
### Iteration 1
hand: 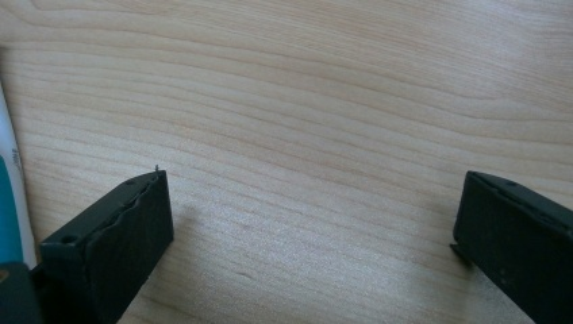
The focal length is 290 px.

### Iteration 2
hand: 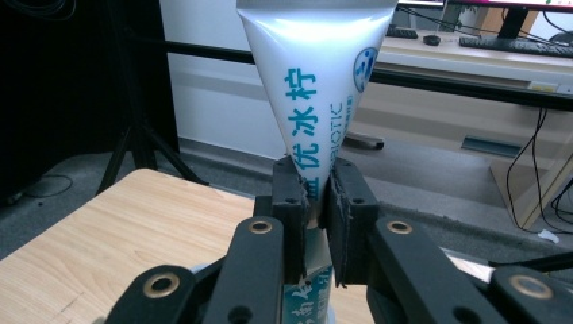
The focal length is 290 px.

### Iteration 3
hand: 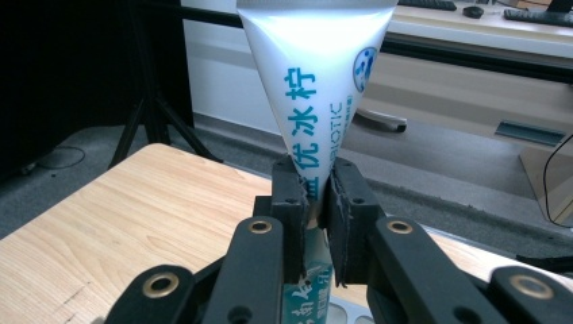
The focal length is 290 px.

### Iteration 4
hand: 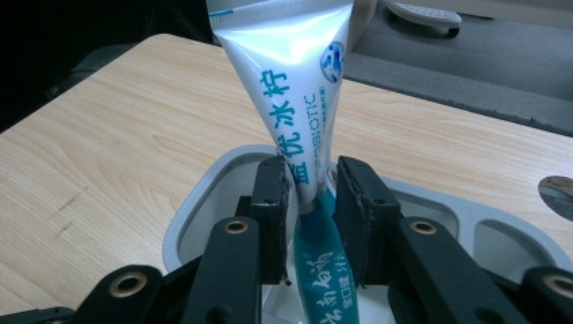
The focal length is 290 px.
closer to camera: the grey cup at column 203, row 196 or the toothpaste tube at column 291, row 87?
The toothpaste tube
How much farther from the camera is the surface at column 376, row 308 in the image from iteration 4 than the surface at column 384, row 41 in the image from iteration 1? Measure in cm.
6.1 cm
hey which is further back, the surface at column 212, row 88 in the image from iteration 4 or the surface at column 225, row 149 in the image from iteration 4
The surface at column 212, row 88 in the image from iteration 4
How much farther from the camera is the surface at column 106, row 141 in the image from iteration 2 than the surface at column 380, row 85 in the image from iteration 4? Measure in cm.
27.4 cm
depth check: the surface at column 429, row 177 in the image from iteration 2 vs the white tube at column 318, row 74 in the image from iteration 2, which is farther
The surface at column 429, row 177 in the image from iteration 2
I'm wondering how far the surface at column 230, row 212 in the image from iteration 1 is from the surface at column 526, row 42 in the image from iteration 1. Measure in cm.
Approximately 15.3 cm
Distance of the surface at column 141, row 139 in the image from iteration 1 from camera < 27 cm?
Yes
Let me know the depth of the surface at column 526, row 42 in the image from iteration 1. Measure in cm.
Approximately 13.5 cm
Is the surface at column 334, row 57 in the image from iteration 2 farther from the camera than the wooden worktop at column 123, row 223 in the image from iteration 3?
No
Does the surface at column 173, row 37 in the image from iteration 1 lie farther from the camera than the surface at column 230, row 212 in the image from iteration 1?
Yes
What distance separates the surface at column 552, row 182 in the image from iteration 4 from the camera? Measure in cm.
Approximately 26.9 cm
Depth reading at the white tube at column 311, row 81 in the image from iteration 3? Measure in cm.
Approximately 7.3 cm
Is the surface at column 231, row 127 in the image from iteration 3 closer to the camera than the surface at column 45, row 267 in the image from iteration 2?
No
